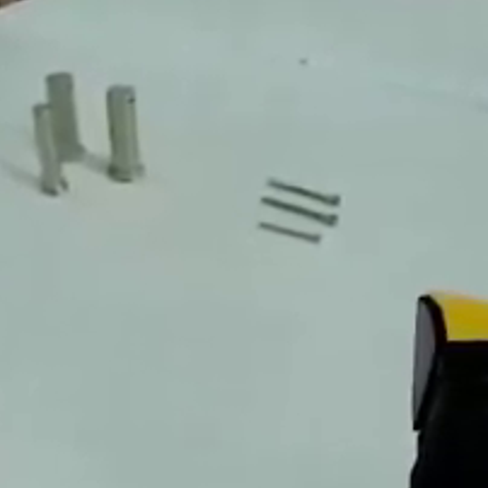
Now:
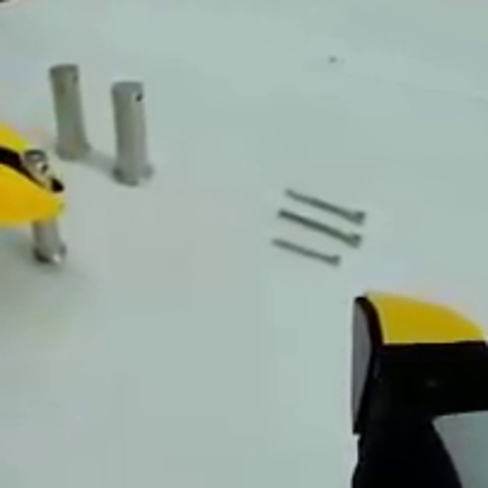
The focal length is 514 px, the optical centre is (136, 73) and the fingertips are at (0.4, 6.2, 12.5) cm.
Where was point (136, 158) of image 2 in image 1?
[129, 156]
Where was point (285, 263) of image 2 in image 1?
[269, 246]
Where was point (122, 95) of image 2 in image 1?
[115, 98]
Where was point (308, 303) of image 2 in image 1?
[291, 285]
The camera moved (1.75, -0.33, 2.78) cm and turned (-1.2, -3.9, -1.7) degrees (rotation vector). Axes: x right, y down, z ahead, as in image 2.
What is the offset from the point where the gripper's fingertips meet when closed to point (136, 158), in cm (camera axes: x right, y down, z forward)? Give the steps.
Match in image 1: (129, 156)
Lens distortion: small
Without the rotation = (129, 156) rotated by (1.2, 3.9, 1.7) degrees = (162, 145)
Disparity in x = 162 - 136 = 26 px
Pixels from centre = 162 - 136 = 26 px
Depth = (focal length × move right - pixels from centre × move ahead) / disparity = (514 × 1.75 - 26 × 2.78) / 26 = (899.5 - 72.28) / 26 = 827.22 / 26 = 31.8 cm
Right of the camera = (x - centre x) × depth / focal length = (136 - 136) × 31.8 / 514 = 0.0 cm
Down from the camera = (y - centre y) × depth / focal length = (158 - 73) × 31.8 / 514 = 5.3 cm
From the fingertips = (right, down, depth) - fingertips = (0.0, 5.3, 31.8) - (0.4, 6.2, 12.5) = (-0.4, -0.9, 19.3) cm
Would the fingertips close on that exact spot? no
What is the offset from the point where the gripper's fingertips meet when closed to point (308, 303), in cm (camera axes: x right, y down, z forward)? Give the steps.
Match in image 1: (291, 285)
Lens distortion: too large to triangulate
Depth by eye ≈ 22.0 cm
Right of the camera ≈ 8.3 cm
Down from the camera ≈ 11.1 cm
From the fingertips = (right, down, depth) - fingertips = (8.3, 11.1, 22.0) - (0.4, 6.2, 12.5) = (7.9, 4.9, 9.5) cm
Would the fingertips close on that exact spot? no
